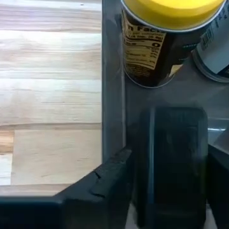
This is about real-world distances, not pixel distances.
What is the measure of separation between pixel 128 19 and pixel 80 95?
104 millimetres

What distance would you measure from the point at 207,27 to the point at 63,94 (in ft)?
0.43

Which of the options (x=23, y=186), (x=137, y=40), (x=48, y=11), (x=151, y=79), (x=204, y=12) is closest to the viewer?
(x=204, y=12)

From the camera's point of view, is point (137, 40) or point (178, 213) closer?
point (178, 213)

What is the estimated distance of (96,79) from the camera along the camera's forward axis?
0.19 meters

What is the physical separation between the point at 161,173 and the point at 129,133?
92 millimetres

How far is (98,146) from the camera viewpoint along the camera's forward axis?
177mm

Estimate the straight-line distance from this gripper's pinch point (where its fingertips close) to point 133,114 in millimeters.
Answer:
74

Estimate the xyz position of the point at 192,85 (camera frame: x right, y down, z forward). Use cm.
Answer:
(7.0, -2.7, 17.7)

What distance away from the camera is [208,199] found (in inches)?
3.37

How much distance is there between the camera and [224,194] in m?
0.07

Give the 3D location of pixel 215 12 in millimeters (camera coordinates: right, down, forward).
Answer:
(41, -42, 79)

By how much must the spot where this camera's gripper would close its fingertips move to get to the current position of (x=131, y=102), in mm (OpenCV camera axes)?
(-13, -31, 73)

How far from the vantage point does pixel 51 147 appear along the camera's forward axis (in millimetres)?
180

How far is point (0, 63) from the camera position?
0.635ft

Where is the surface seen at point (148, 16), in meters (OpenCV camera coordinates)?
(0.014, -0.039, 0.080)

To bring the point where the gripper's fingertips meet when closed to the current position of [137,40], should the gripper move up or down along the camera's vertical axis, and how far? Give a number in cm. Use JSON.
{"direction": "up", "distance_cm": 5.8}

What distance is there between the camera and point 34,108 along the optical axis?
0.610ft

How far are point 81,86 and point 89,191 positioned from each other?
133 mm

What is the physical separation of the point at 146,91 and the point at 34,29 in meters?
0.11

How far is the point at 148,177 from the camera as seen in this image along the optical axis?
0.09 meters

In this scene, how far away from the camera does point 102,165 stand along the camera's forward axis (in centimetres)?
8.1

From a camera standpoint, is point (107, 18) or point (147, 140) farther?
point (107, 18)

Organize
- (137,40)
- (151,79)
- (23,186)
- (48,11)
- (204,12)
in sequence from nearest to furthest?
(204,12) → (137,40) → (151,79) → (23,186) → (48,11)

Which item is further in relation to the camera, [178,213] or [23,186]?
[23,186]

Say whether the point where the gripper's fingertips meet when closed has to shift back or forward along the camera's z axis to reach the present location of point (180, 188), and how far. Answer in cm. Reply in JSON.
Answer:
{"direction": "back", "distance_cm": 2.4}

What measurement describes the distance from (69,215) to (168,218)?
0.185 feet
